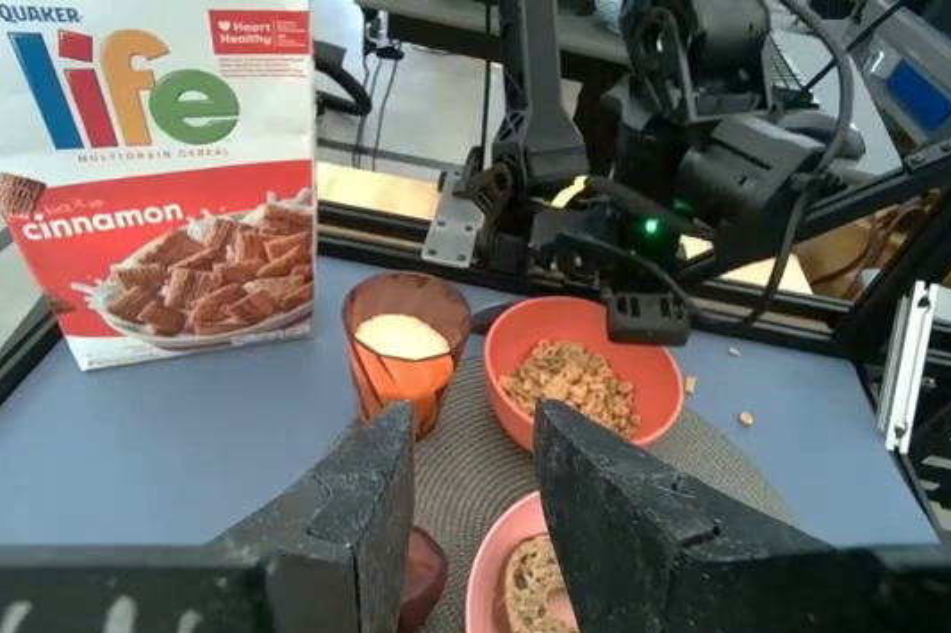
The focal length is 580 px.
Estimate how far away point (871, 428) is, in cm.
51.0
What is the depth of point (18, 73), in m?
0.30
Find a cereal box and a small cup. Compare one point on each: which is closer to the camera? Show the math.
Cereal box: pixel (132, 100), depth ≈ 32.8 cm
Small cup: pixel (398, 293), depth ≈ 43.0 cm
Depths: 32.8 < 43.0
Closer to the camera: cereal box
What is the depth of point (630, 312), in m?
0.41
